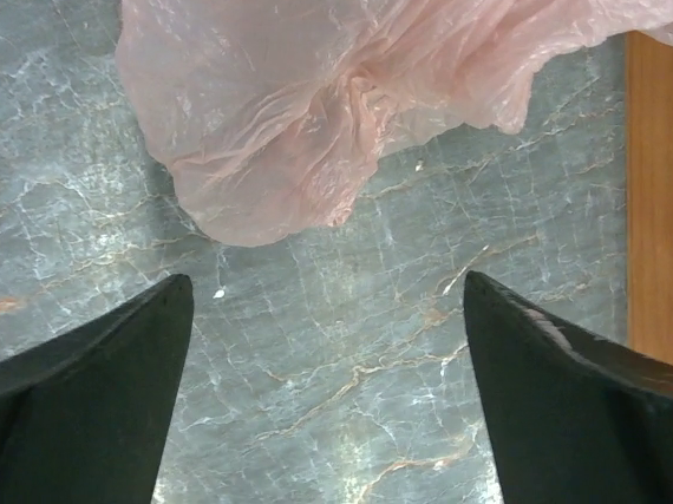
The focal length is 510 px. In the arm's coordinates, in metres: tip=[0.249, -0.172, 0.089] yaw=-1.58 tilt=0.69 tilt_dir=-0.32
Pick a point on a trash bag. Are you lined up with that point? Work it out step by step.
Trash bag: at (326, 76)
Going straight down, the gripper lands at: (291, 236)
Error right in the image ≈ 0.011 m
Error up in the image ≈ 0.062 m
Image right, in the arm's axes = (cos(yaw), sin(yaw)) = (cos(-1.58), sin(-1.58)) = (-0.009, -1.000)
Image up, in the arm's axes = (-sin(yaw), cos(yaw)) = (1.000, -0.009)
Move = error right × image right + error up × image up = 0.011 × (-0.009, -1.000) + 0.062 × (1.000, -0.009) = (0.062, -0.012) m
Goal = tip + move = (0.249, -0.172) + (0.062, -0.012) = (0.311, -0.184) m
Distance to move = √(0.062² + (-0.012)²) = 0.063 m
Lined up (within 0.02 m)? 0.063 ≥ 0.02, so no
